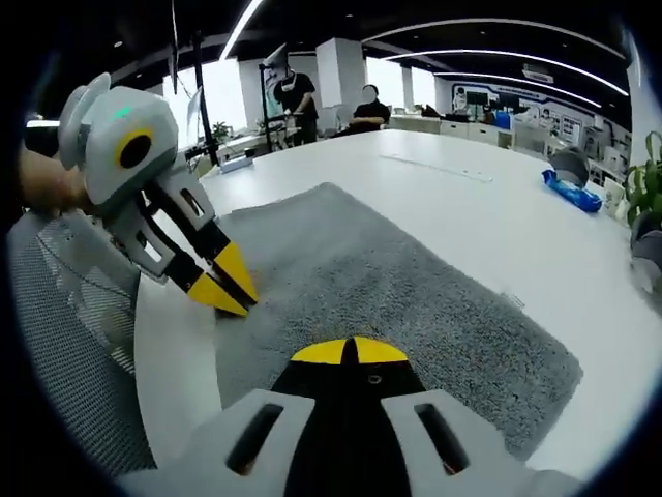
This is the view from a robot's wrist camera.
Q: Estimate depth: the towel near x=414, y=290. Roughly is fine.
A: 6 inches.
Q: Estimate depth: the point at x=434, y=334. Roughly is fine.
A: 4 inches.
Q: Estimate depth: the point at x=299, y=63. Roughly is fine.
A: 143 inches.
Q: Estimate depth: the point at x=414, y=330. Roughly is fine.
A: 5 inches.
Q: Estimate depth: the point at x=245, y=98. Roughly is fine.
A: 139 inches.
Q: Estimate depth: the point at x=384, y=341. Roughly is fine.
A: 5 inches.
